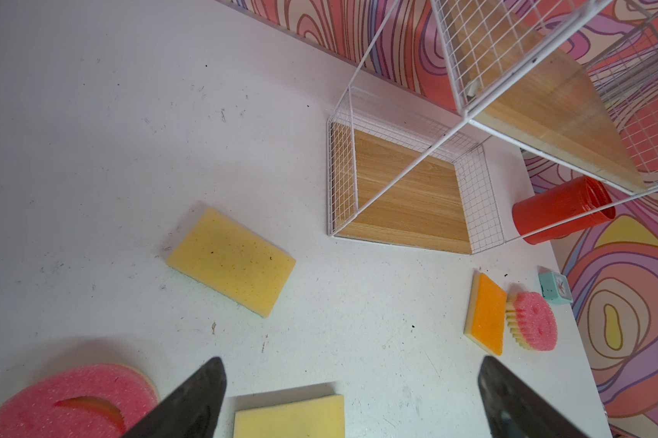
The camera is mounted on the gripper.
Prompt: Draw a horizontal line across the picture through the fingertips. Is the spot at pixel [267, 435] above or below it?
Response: below

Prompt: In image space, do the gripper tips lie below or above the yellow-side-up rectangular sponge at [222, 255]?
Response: below

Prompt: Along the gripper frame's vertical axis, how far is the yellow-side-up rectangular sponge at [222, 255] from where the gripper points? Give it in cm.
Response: down 6.4cm

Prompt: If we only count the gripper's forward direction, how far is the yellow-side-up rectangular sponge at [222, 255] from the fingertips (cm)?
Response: 17.4cm

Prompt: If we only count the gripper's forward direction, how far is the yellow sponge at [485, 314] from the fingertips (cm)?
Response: 27.3cm

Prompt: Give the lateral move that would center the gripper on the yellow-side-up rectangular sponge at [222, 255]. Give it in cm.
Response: left 13.9cm

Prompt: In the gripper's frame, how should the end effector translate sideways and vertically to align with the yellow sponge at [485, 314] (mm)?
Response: right 236mm, down 243mm

